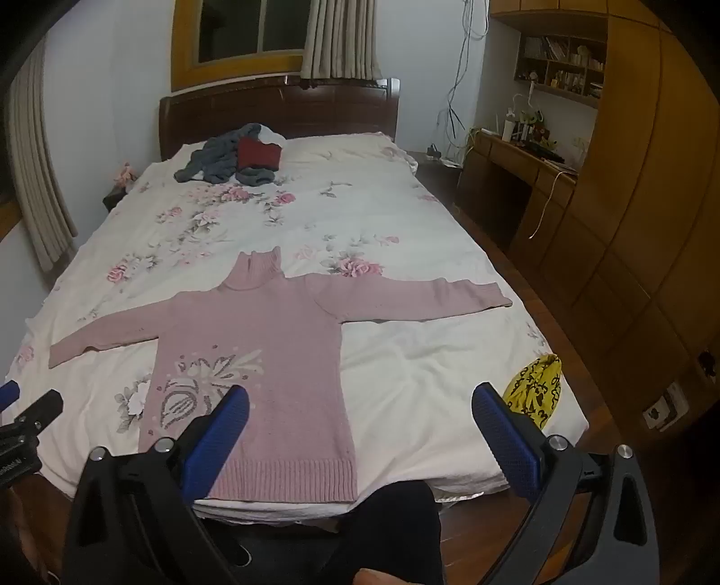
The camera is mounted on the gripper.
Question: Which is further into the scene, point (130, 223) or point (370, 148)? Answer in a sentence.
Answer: Between point (130, 223) and point (370, 148), the object deeper in the scene is point (370, 148).

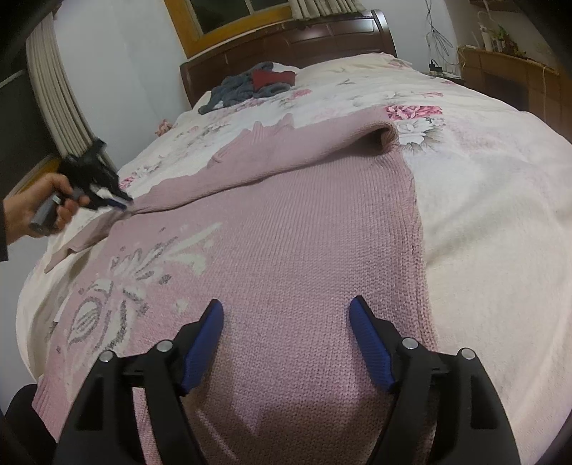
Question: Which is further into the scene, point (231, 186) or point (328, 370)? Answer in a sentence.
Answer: Between point (231, 186) and point (328, 370), the object deeper in the scene is point (231, 186).

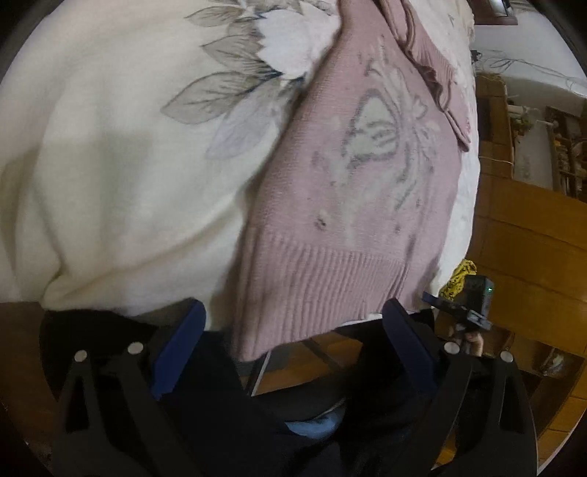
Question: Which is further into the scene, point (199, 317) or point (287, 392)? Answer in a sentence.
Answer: Between point (199, 317) and point (287, 392), the object deeper in the scene is point (287, 392).

